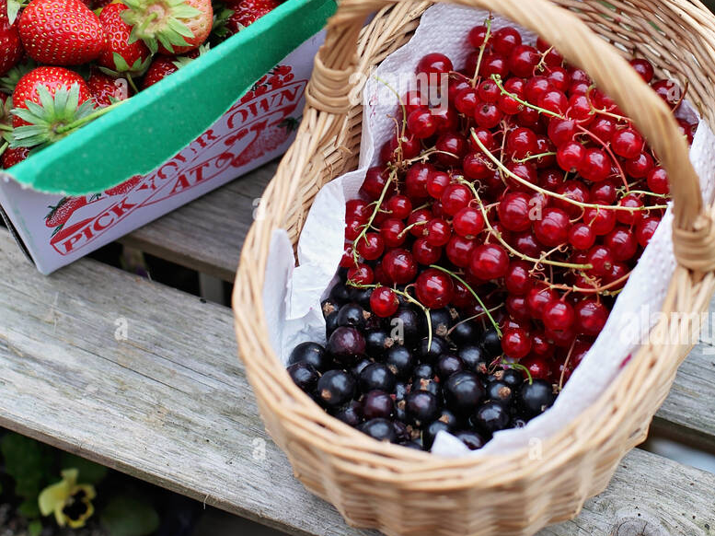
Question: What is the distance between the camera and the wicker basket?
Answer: 412 mm

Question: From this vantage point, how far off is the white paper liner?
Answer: 463 mm

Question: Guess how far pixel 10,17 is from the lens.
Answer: 480 mm

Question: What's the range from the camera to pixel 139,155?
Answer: 448 mm

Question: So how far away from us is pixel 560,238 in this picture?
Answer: 454 mm

